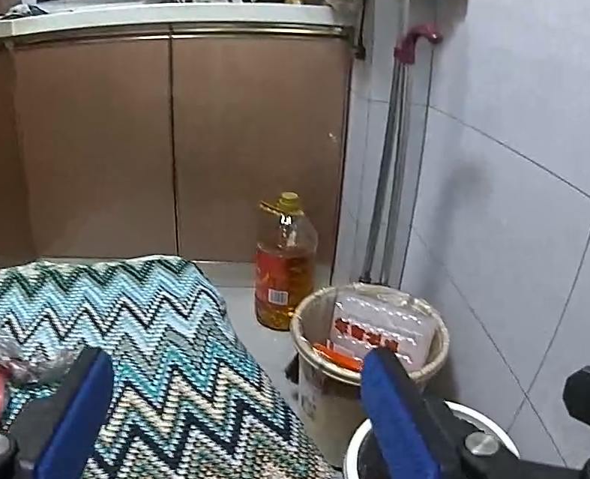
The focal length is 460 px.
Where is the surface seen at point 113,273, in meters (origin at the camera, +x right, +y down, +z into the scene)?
(-0.210, 0.040, 0.506)

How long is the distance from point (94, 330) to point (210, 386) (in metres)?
0.139

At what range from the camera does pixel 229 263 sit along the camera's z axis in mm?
1319

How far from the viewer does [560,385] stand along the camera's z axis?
1.692 ft

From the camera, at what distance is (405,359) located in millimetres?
767

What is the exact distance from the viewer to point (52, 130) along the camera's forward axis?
42.90 inches

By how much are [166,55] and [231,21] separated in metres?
0.183

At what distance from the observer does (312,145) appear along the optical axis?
118.5cm

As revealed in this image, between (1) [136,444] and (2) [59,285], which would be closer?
(1) [136,444]

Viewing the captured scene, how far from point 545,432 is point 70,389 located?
2.101ft

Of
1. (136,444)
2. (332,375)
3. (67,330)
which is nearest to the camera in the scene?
(136,444)

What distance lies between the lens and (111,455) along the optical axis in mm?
286

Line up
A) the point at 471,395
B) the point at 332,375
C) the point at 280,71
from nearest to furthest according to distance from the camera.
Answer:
the point at 332,375
the point at 471,395
the point at 280,71

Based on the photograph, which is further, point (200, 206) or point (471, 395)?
point (200, 206)

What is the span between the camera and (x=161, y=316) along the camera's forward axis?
446mm

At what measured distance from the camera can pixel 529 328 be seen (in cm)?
60.6

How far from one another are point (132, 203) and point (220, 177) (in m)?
0.259

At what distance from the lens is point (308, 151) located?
1191mm

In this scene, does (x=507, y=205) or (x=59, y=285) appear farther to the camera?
(x=507, y=205)

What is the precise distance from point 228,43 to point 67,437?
1.108 meters

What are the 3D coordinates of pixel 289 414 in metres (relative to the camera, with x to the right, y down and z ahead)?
(-0.002, 0.140, 0.350)

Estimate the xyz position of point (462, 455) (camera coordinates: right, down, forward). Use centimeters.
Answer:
(3.2, 4.0, 7.5)

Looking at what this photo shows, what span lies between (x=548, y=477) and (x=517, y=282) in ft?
2.115
